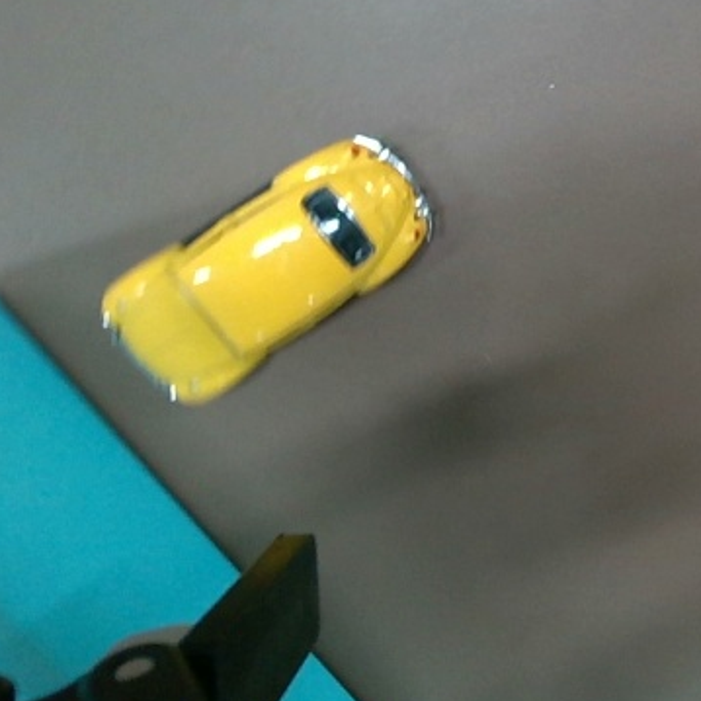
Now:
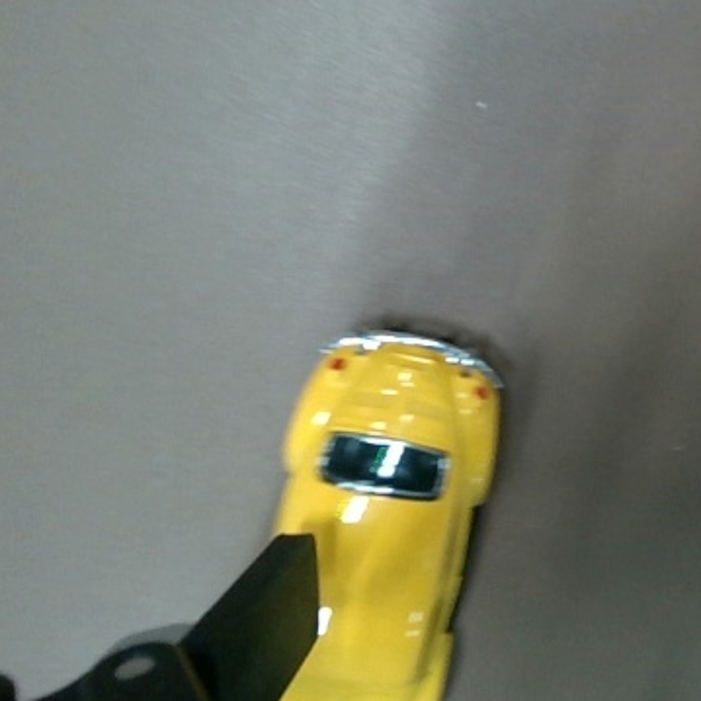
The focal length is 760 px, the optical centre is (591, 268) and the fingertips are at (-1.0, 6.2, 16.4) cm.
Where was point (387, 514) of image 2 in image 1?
[313, 251]
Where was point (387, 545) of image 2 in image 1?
[298, 270]
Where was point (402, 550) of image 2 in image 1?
[303, 279]
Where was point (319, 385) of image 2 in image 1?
[336, 153]
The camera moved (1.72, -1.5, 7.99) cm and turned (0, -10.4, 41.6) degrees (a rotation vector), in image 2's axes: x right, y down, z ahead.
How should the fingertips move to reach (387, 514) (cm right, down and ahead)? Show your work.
Same point in image 1: (313, 251)
Lens distortion: small
With the camera's turn undone = (313, 251) rotated by (0, 10.4, -41.6) degrees = (505, 386)
Parallax in y = 386 - 514 = -128 px
Pixels from centre = 386 - 268 = 118 px
Depth = (focal length * move down - pixels from centre * move ahead) / parallax = (760 * (-1.5) - 118 * 7.99) / (-128) = (-1140 - 942.82) / (-128) = -2082.82 / (-128) = 16.3 cm
Right of the camera = (x - centre x) * depth / focal length = (387 - 591) * 16.3 / 760 = -4.4 cm
Down from the camera = (y - centre y) * depth / focal length = (514 - 268) * 16.3 / 760 = 5.3 cm
Offset = (right, down, depth) - fingertips = (-4.4, 5.3, 16.3) - (-1.0, 6.2, 16.4) = (-3.4, -0.9, -0.1) cm
Between the fingers? maybe
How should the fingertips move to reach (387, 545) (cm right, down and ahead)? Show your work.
Same point in image 1: (298, 270)
Lens distortion: small
With the camera's turn undone = (298, 270) rotated by (0, 10.4, -41.6) degrees = (507, 408)
Parallax in y = 408 - 545 = -137 px
Pixels from centre = 408 - 268 = 140 px
Depth = (focal length * move down - pixels from centre * move ahead) / parallax = (760 * (-1.5) - 140 * 7.99) / (-137) = (-1140 - 1118.6) / (-137) = -2258.6 / (-137) = 16.5 cm
Right of the camera = (x - centre x) * depth / focal length = (387 - 591) * 16.5 / 760 = -4.4 cm
Down from the camera = (y - centre y) * depth / focal length = (545 - 268) * 16.5 / 760 = 6.0 cm
Offset = (right, down, depth) - fingertips = (-4.4, 6.0, 16.5) - (-1.0, 6.2, 16.4) = (-3.4, -0.2, 0.1) cm
Between the fingers? maybe
